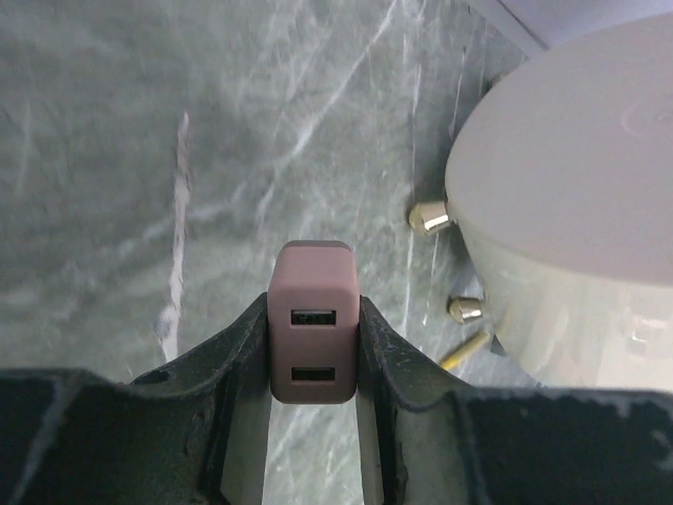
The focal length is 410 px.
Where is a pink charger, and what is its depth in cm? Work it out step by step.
Location: (313, 288)
Endpoints: (313, 241), (313, 403)
Apparent size = 403 - 241 = 162 px
Physical size: about 4.8 cm
Depth = focal length * physical size / apparent size = 410 * 4.8 / 162 = 12.1 cm
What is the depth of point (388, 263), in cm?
28.9
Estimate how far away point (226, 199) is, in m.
0.182
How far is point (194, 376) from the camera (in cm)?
7.6
